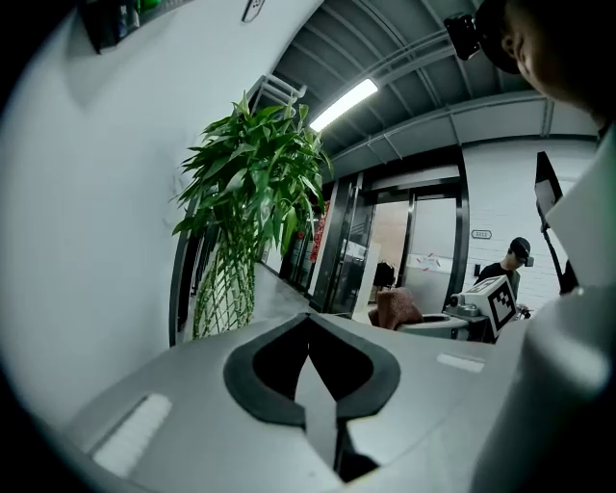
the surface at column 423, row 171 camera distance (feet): 6
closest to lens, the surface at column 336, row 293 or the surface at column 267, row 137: surface at column 267, row 137
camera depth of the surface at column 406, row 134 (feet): 5
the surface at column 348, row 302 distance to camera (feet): 9
